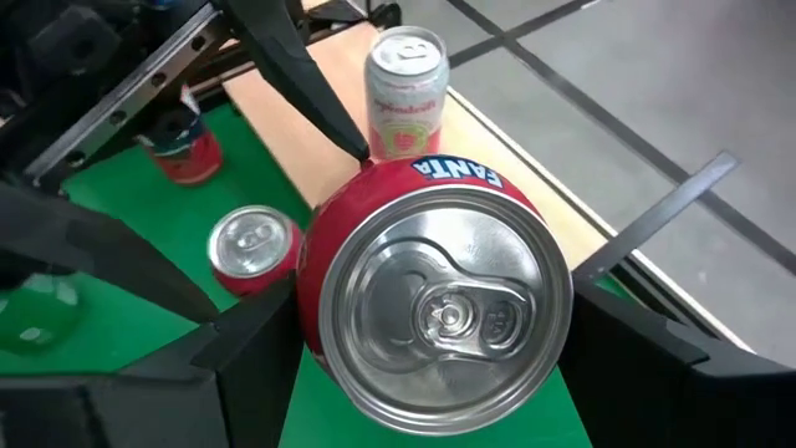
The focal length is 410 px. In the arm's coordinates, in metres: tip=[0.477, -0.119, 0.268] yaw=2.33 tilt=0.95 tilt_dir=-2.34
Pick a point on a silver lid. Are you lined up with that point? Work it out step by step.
Silver lid: pixel (445, 294)
Going straight down, the gripper lands at: (435, 290)
Offset right in the image ~ 0.000 m
Offset up in the image ~ -0.013 m
Image right, in the arm's axes = (cos(yaw), sin(yaw)) = (cos(2.33), sin(2.33)) = (-0.688, 0.725)
Image up, in the arm's axes = (-sin(yaw), cos(yaw)) = (-0.725, -0.688)
Move = offset right * image right + offset up * image up = 0.000 * (-0.688, 0.725) + (-0.013) * (-0.725, -0.688) = (0.009, 0.009) m
New position = tip + move = (0.477, -0.119) + (0.009, 0.009) = (0.486, -0.110) m
Distance to move = sqrt(0.009**2 + 0.009**2) = 0.013 m
Lined up (within 0.02 m)? 0.013 < 0.02, so yes
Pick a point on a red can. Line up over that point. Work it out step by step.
Red can: pixel (178, 141)
Going straight down, the gripper lands at: (435, 290)
Offset right in the image ~ -0.225 m
Offset up in the image ~ 0.226 m
Image right, in the arm's axes = (cos(yaw), sin(yaw)) = (cos(2.33), sin(2.33)) = (-0.688, 0.725)
Image up, in the arm's axes = (-sin(yaw), cos(yaw)) = (-0.725, -0.688)
Move = offset right * image right + offset up * image up = -0.225 * (-0.688, 0.725) + 0.226 * (-0.725, -0.688) = (-0.009, -0.319) m
New position = tip + move = (0.477, -0.119) + (-0.009, -0.319) = (0.468, -0.438) m
Distance to move = sqrt((-0.009)**2 + (-0.319)**2) = 0.319 m
Lined up already (within 0.02 m)? 0.319 >= 0.02, so no
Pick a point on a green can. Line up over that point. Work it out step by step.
Green can: pixel (40, 306)
Going straight down, the gripper lands at: (435, 290)
Offset right in the image ~ -0.303 m
Offset up in the image ~ 0.074 m, after correcting for the viewing angle (in raw pixels, the point is below the landing spot)
Image right, in the arm's axes = (cos(yaw), sin(yaw)) = (cos(2.33), sin(2.33)) = (-0.688, 0.725)
Image up, in the arm's axes = (-sin(yaw), cos(yaw)) = (-0.725, -0.688)
Move = offset right * image right + offset up * image up = -0.303 * (-0.688, 0.725) + 0.074 * (-0.725, -0.688) = (0.155, -0.271) m
New position = tip + move = (0.477, -0.119) + (0.155, -0.271) = (0.632, -0.390) m
Distance to move = sqrt(0.155**2 + (-0.271)**2) = 0.312 m
Lined up already (within 0.02 m)? 0.312 >= 0.02, so no
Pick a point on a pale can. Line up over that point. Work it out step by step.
Pale can: pixel (407, 69)
Going straight down, the gripper lands at: (435, 290)
Offset right in the image ~ -0.008 m
Offset up in the image ~ 0.208 m
Image right, in the arm's axes = (cos(yaw), sin(yaw)) = (cos(2.33), sin(2.33)) = (-0.688, 0.725)
Image up, in the arm's axes = (-sin(yaw), cos(yaw)) = (-0.725, -0.688)
Move = offset right * image right + offset up * image up = -0.008 * (-0.688, 0.725) + 0.208 * (-0.725, -0.688) = (-0.145, -0.149) m
New position = tip + move = (0.477, -0.119) + (-0.145, -0.149) = (0.332, -0.268) m
Distance to move = sqrt((-0.145)**2 + (-0.149)**2) = 0.208 m
Lined up already (within 0.02 m)? 0.208 >= 0.02, so no
